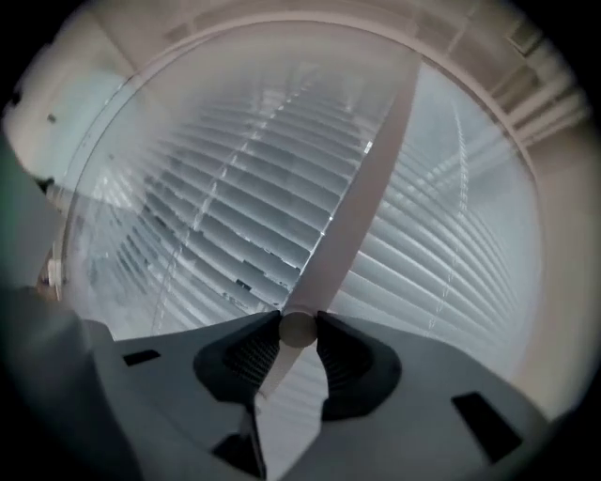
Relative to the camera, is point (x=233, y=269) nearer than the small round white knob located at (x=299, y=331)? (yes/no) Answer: No.
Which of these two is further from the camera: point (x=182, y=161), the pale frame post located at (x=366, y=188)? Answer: Point (x=182, y=161).
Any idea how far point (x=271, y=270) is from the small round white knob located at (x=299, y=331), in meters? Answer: 0.061 meters.
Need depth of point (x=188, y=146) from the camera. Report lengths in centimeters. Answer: 16.0 centimeters.
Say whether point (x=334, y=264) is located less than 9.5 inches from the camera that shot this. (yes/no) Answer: Yes.
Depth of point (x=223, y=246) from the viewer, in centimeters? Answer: 13.8 centimeters.
